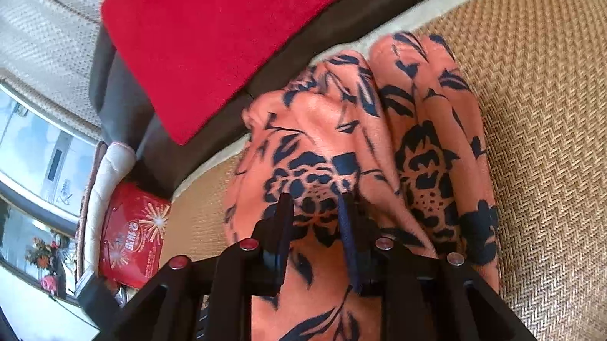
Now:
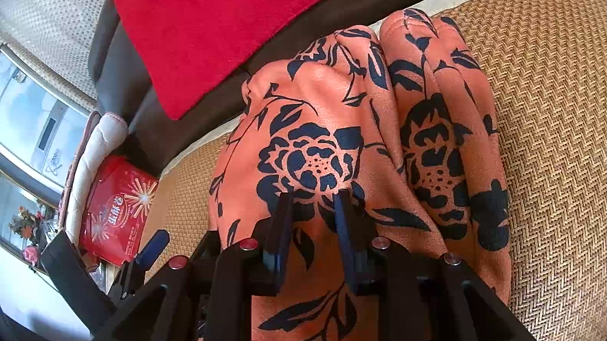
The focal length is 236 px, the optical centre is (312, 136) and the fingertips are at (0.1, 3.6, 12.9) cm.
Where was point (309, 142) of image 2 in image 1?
[307, 170]
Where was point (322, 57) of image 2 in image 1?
[314, 85]
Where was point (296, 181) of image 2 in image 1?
[297, 207]
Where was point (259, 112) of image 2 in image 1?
[261, 144]
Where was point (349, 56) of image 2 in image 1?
[339, 84]
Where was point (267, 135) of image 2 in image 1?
[270, 167]
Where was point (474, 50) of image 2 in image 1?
[464, 62]
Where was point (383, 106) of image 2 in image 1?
[376, 134]
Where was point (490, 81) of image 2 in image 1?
[480, 94]
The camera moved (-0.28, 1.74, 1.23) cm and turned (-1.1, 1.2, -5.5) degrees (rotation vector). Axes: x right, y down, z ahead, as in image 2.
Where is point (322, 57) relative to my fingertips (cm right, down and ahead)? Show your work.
Same point in image 1: (314, 85)
Lens distortion: too large to triangulate
Depth: about 15.5 cm
Right of the camera: about 0.6 cm
Down from the camera: about -5.4 cm
Offset = (right, down, depth) - fingertips = (0.6, -5.4, 15.5) - (0.1, 3.6, 12.9) = (0.5, -9.0, 2.6) cm
Between the fingers? no
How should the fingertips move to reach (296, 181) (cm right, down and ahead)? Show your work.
Same point in image 1: (297, 207)
Lens distortion: too large to triangulate
Depth: about 12.2 cm
Right of the camera = (x - centre x) * depth / focal length = (296 - 312) * 12.2 / 236 = -0.8 cm
Down from the camera = (y - centre y) * depth / focal length = (181 - 136) * 12.2 / 236 = 2.3 cm
Offset = (right, down, depth) - fingertips = (-0.8, 2.3, 12.2) - (0.1, 3.6, 12.9) = (-0.9, -1.3, -0.7) cm
Between the fingers? maybe
